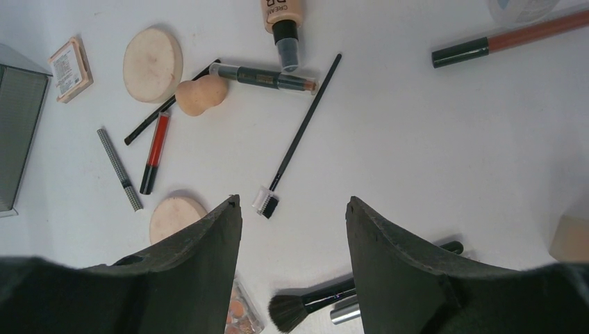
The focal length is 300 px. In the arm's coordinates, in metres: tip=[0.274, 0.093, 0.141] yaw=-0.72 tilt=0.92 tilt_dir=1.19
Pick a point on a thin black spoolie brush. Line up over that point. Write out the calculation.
Thin black spoolie brush: pixel (264, 204)
Going straight down, the gripper lands at: (354, 180)
Gap right in the picture ~ -0.092 m
Gap up in the picture ~ -0.029 m
Picture right, in the arm's axes = (cos(yaw), sin(yaw)) = (cos(-0.72), sin(-0.72)) = (0.752, -0.659)
Picture up, in the arm's axes = (-sin(yaw), cos(yaw)) = (0.659, 0.752)
Move = gap right * picture right + gap up * picture up = -0.092 * (0.752, -0.659) + (-0.029) * (0.659, 0.752) = (-0.088, 0.039) m
New position = tip + move = (0.274, 0.093) + (-0.088, 0.039) = (0.186, 0.132) m
Distance to move = sqrt((-0.088)**2 + 0.039**2) = 0.096 m
Already lined up (within 0.02 m)? 0.096 >= 0.02, so no
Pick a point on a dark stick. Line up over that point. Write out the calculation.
Dark stick: pixel (168, 104)
Going straight down, the gripper lands at: (354, 180)
Gap right in the picture ~ -0.226 m
Gap up in the picture ~ 0.083 m
Picture right, in the arm's axes = (cos(yaw), sin(yaw)) = (cos(-0.72), sin(-0.72)) = (0.752, -0.659)
Picture up, in the arm's axes = (-sin(yaw), cos(yaw)) = (0.659, 0.752)
Move = gap right * picture right + gap up * picture up = -0.226 * (0.752, -0.659) + 0.083 * (0.659, 0.752) = (-0.115, 0.211) m
New position = tip + move = (0.274, 0.093) + (-0.115, 0.211) = (0.159, 0.304) m
Distance to move = sqrt((-0.115)**2 + 0.211**2) = 0.240 m
Already lined up (within 0.02 m)? 0.240 >= 0.02, so no
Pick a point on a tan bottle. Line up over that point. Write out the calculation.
Tan bottle: pixel (287, 14)
Going straight down, the gripper lands at: (354, 180)
Gap right in the picture ~ -0.055 m
Gap up in the picture ~ 0.147 m
Picture right, in the arm's axes = (cos(yaw), sin(yaw)) = (cos(-0.72), sin(-0.72)) = (0.752, -0.659)
Picture up, in the arm's axes = (-sin(yaw), cos(yaw)) = (0.659, 0.752)
Move = gap right * picture right + gap up * picture up = -0.055 * (0.752, -0.659) + 0.147 * (0.659, 0.752) = (0.056, 0.147) m
New position = tip + move = (0.274, 0.093) + (0.056, 0.147) = (0.330, 0.240) m
Distance to move = sqrt(0.056**2 + 0.147**2) = 0.157 m
Already lined up (within 0.02 m)? 0.157 >= 0.02, so no
